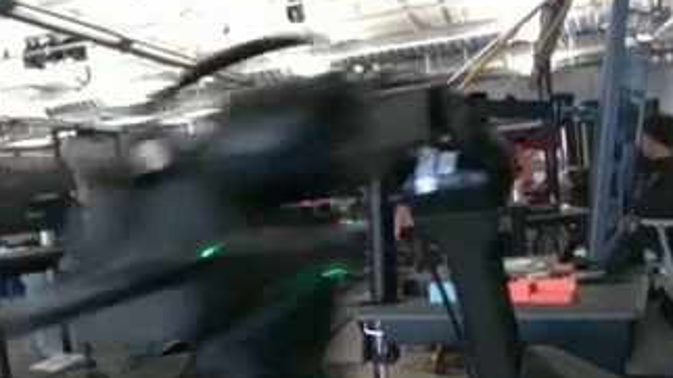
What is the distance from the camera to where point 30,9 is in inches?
178.83

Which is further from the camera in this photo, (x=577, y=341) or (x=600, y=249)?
(x=600, y=249)

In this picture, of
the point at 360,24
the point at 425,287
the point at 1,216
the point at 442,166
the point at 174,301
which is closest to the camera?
the point at 174,301

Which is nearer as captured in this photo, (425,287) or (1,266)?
(425,287)

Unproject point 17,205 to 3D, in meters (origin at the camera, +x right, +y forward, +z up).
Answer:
(-2.141, 4.436, -0.112)

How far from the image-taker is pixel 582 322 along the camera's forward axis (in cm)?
98.9

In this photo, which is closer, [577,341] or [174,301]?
[174,301]

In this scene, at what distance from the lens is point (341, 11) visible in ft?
17.13

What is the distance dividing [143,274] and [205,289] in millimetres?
21

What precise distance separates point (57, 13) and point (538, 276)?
4.34 m

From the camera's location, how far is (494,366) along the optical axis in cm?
61.1

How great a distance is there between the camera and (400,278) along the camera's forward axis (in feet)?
4.12

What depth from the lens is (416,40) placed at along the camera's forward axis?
5.44 metres

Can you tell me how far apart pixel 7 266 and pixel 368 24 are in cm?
317.6

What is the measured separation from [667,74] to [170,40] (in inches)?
150.11

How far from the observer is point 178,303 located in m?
0.22

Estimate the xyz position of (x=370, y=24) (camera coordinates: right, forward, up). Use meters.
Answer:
(0.256, 5.357, 1.254)

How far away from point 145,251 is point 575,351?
902mm

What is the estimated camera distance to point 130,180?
0.24 meters

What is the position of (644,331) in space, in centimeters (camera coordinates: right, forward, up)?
(51.9, 114.6, -24.1)

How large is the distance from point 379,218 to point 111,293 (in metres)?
0.99

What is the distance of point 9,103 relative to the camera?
212.79 inches

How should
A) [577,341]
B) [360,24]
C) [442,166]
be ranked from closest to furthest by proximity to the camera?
1. [442,166]
2. [577,341]
3. [360,24]
